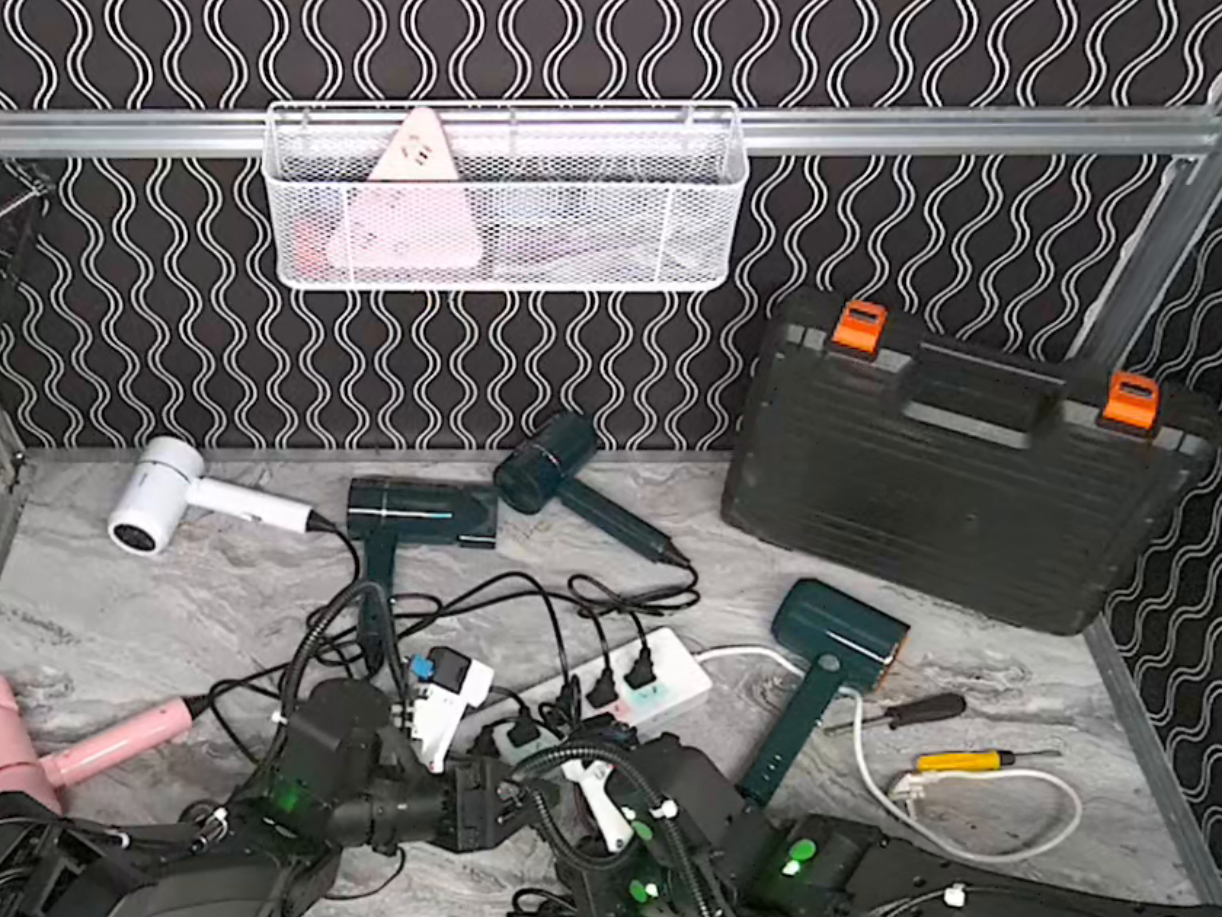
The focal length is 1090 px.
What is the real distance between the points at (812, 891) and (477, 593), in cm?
49.5
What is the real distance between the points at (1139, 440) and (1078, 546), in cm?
11.6
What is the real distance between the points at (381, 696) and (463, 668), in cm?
9.3
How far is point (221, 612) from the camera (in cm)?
110.0
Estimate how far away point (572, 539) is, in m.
1.163
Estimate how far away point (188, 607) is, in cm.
110.6
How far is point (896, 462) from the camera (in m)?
0.994
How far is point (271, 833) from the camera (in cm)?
70.4
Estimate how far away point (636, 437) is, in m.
1.254
